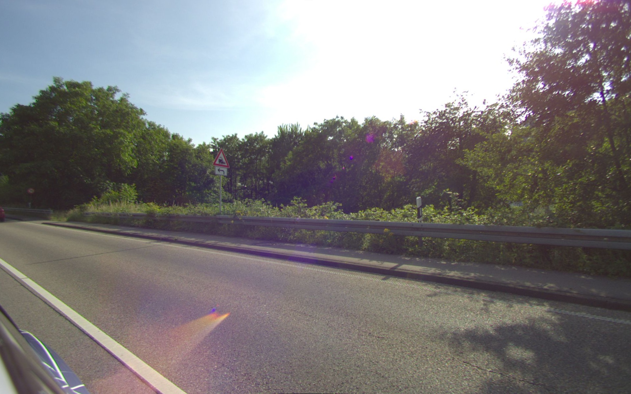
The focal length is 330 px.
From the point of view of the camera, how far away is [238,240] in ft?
36.5

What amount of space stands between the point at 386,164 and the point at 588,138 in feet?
112

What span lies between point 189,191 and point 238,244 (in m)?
33.1

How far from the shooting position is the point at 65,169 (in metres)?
30.5

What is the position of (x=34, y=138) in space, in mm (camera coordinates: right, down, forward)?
(-24500, -4932, 29060)

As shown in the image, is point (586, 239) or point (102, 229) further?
point (102, 229)

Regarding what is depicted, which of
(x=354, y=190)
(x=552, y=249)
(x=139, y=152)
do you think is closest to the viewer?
(x=552, y=249)

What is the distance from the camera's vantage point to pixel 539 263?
594 centimetres

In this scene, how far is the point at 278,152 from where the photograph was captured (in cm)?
6519

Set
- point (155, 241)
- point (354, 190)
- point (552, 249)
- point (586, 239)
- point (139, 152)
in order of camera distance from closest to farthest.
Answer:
point (586, 239)
point (552, 249)
point (155, 241)
point (354, 190)
point (139, 152)

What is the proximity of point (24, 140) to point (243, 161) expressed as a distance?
48441 millimetres

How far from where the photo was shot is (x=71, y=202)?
31275mm

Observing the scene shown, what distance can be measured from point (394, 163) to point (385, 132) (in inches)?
129

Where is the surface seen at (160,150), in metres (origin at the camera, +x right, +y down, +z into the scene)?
(-19.72, -5.83, 43.17)

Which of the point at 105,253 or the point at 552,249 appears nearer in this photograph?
the point at 552,249

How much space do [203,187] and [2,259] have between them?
3134cm

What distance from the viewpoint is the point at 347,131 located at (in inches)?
1430

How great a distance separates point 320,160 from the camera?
41752 millimetres

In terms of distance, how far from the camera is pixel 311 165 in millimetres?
38972

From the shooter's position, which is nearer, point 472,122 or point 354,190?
point 472,122

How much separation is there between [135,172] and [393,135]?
27.7 metres

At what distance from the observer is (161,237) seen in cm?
1277

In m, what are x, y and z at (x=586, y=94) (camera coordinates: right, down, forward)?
(5.26, -1.88, 6.25)
